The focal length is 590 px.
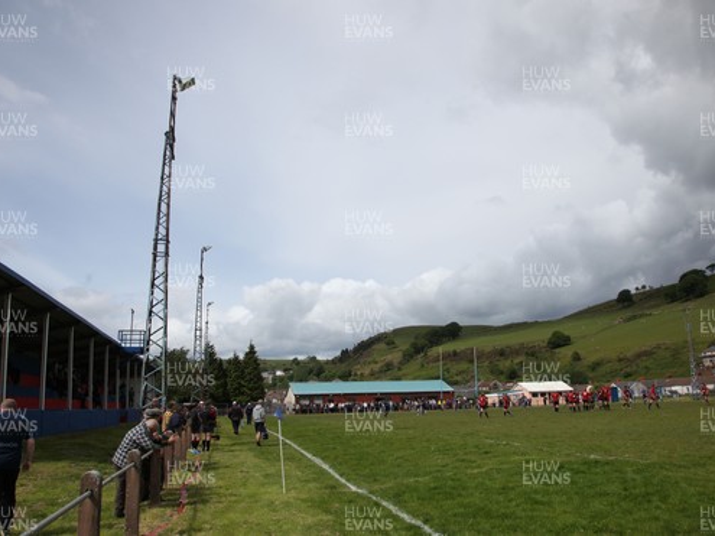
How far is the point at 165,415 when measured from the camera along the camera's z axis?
1840 centimetres

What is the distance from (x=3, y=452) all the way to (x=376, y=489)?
23.0 feet

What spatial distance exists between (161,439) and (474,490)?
6.29 metres

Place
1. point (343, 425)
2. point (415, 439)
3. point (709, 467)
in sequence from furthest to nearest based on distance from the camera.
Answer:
point (343, 425), point (415, 439), point (709, 467)

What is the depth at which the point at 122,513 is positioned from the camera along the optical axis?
35.5 feet

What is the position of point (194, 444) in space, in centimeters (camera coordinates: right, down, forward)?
(-633, 686, 2326)

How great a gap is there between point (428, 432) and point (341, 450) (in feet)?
22.9

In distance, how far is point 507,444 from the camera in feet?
64.5

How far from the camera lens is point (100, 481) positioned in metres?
6.08

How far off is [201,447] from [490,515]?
1829 cm

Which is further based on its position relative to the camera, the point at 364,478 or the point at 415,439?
the point at 415,439

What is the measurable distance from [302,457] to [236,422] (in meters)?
13.7

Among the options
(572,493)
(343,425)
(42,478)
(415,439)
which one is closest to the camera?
(572,493)

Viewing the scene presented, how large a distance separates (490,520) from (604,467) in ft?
17.9

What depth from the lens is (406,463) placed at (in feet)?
53.6

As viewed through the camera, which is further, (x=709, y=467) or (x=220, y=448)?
(x=220, y=448)

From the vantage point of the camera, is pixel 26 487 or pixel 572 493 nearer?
pixel 572 493

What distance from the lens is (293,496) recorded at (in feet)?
40.6

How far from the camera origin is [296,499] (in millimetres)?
12032

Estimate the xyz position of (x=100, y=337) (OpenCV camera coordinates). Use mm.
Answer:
(-15505, 4195, 36373)

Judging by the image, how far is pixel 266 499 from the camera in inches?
482

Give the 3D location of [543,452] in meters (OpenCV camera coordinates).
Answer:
(5.24, 5.19, 16.42)

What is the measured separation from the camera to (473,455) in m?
16.8
